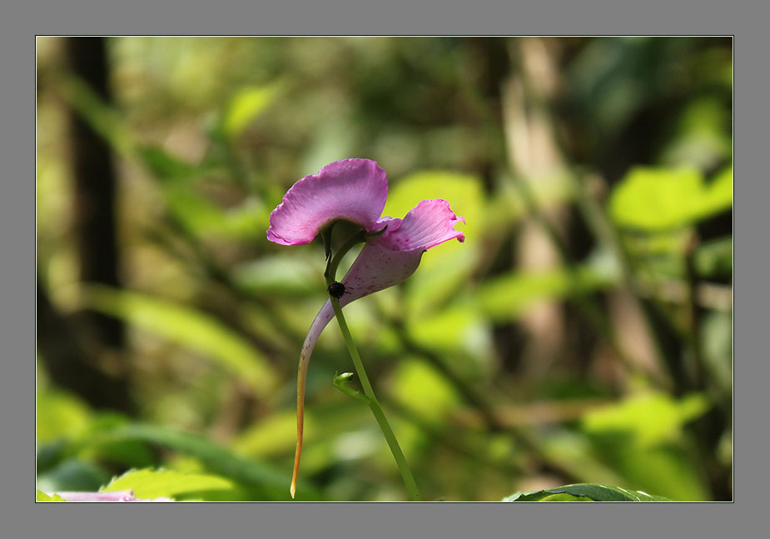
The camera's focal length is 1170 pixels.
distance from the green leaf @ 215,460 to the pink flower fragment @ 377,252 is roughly 80 mm
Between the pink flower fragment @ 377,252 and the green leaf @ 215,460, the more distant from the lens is the green leaf.
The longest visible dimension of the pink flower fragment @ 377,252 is 48 mm.
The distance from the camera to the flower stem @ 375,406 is 164 mm.
